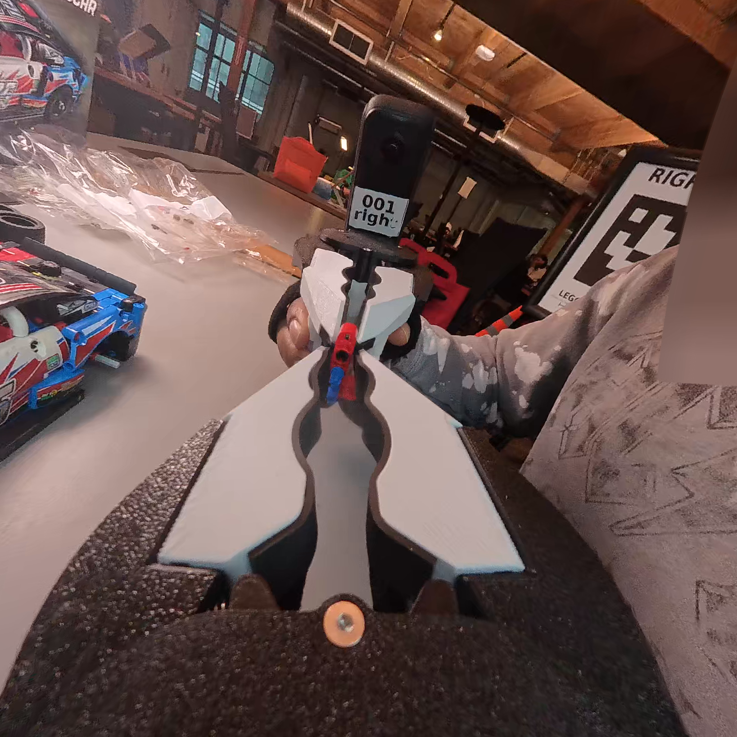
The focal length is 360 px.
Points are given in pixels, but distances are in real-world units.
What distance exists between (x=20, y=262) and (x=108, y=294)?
0.06m

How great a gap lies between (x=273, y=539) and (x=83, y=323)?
0.816ft

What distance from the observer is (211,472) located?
0.08m

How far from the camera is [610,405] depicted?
0.28 m

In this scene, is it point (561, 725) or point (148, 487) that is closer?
point (561, 725)

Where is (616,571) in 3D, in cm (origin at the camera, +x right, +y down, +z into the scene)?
(14.8, 12.3, 22.2)

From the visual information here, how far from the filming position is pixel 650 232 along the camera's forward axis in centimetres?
62.9

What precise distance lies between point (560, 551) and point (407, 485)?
0.03 meters

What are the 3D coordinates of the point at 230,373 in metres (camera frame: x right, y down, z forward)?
(-0.135, 0.006, 0.344)

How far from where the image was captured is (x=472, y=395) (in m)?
0.41

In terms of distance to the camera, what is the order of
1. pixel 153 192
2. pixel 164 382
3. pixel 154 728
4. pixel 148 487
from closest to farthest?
pixel 154 728
pixel 148 487
pixel 164 382
pixel 153 192

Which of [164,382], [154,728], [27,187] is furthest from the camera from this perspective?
[27,187]

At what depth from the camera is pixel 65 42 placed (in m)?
0.49

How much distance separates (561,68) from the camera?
3.59m

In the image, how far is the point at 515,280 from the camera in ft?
11.57

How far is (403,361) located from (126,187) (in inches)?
18.74

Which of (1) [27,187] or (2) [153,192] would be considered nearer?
(1) [27,187]

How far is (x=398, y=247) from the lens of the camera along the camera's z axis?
0.27m

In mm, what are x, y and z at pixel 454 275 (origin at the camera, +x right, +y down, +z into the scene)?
(278, -303, 1252)

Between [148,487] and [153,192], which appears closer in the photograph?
[148,487]

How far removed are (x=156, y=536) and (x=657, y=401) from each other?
0.29 m

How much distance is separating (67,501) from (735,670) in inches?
12.68

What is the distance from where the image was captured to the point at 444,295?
1194mm
